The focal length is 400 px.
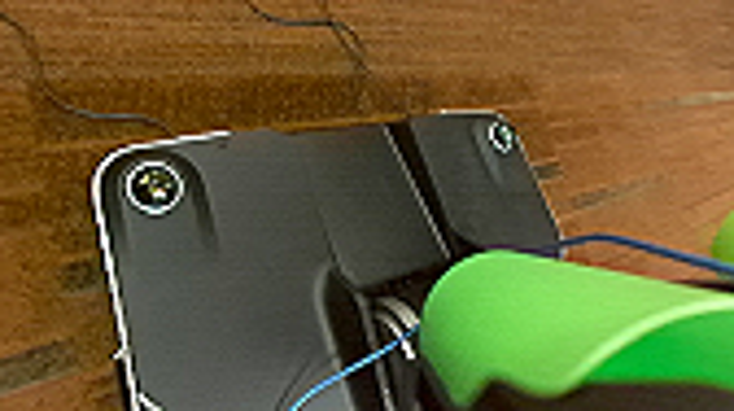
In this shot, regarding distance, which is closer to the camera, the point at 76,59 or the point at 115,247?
the point at 115,247

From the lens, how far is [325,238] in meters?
0.476

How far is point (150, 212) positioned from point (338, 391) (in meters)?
0.272

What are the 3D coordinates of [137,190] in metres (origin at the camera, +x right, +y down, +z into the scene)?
(-0.239, -0.016, 0.413)

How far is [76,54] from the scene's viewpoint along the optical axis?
0.674 metres

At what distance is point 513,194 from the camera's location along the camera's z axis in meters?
0.662

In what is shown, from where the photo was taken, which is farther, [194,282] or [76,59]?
[76,59]

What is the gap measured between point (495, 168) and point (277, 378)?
1.534 ft

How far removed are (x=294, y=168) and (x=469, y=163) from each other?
29.5 cm

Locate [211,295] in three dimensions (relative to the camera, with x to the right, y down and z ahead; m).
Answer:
(-0.162, 0.094, 0.415)

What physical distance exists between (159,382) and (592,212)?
3.281 feet

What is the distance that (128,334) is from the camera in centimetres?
38.0

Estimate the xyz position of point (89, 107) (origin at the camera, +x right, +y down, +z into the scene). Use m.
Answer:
(-0.420, -0.150, 0.600)

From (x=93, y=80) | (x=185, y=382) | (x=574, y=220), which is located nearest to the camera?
(x=185, y=382)

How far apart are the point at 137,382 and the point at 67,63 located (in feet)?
1.865

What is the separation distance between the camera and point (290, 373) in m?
0.411

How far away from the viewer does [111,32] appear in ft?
2.359

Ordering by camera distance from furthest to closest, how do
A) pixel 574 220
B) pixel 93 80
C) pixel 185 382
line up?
pixel 574 220 > pixel 93 80 > pixel 185 382

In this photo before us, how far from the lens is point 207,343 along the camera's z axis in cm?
40.1

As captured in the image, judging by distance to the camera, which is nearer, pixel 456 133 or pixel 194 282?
pixel 194 282

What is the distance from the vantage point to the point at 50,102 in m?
0.598

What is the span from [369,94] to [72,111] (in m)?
0.500

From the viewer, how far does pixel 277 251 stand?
17.78 inches
